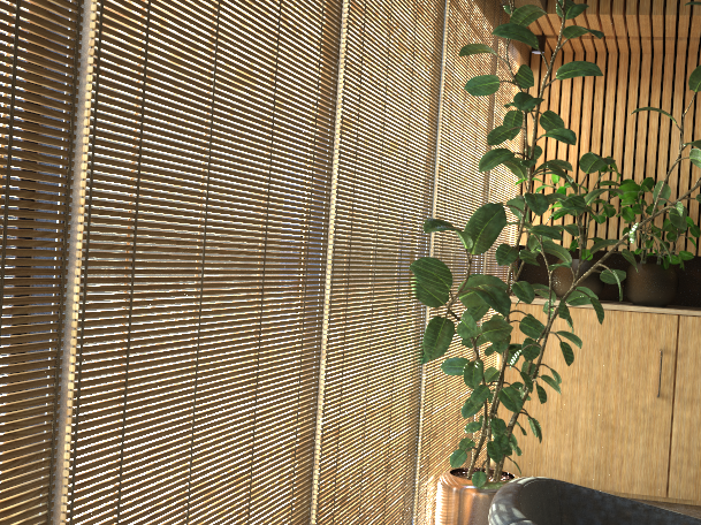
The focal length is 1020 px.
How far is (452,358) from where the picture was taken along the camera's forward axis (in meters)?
4.86

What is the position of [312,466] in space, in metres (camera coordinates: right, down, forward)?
(-0.12, 0.66, 3.30)

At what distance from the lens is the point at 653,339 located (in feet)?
21.5

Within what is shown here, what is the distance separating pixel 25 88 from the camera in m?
1.76

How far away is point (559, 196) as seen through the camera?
571 centimetres

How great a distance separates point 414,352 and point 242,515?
74.6 inches

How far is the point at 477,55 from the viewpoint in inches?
217

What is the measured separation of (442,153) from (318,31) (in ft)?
6.14

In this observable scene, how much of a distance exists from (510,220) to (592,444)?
5.33 ft

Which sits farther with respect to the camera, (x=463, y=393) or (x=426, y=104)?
(x=463, y=393)

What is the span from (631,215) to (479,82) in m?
2.47

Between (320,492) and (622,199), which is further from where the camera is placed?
(622,199)

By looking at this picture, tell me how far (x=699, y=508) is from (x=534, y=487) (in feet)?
14.0

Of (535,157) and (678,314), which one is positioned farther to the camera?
(678,314)

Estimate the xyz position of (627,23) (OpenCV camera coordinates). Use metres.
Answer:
(1.75, -1.51, 6.33)

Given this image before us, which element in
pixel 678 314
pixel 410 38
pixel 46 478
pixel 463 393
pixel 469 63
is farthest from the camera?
pixel 678 314

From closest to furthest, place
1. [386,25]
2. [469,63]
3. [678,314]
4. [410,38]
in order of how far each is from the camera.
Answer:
[386,25], [410,38], [469,63], [678,314]

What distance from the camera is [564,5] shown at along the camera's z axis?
419 centimetres

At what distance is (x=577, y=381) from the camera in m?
6.70

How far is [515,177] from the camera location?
714 centimetres

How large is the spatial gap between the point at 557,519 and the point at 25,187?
1676 mm

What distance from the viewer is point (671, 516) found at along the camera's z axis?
270 centimetres

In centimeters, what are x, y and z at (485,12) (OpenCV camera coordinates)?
(75, -140, 567)
